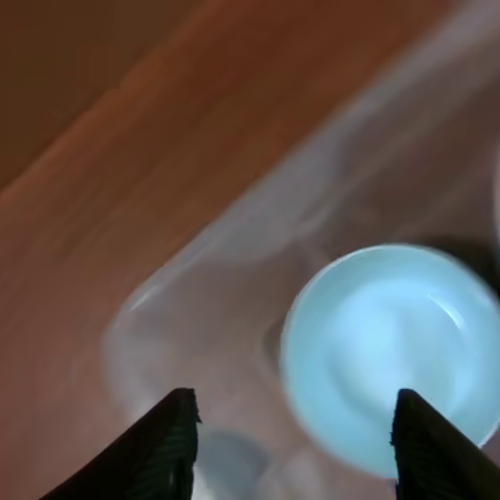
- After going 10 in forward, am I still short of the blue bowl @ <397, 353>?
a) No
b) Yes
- a
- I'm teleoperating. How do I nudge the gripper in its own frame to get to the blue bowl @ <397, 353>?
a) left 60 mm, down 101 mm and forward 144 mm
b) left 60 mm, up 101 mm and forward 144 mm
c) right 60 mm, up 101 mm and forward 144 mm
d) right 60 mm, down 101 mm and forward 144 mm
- d
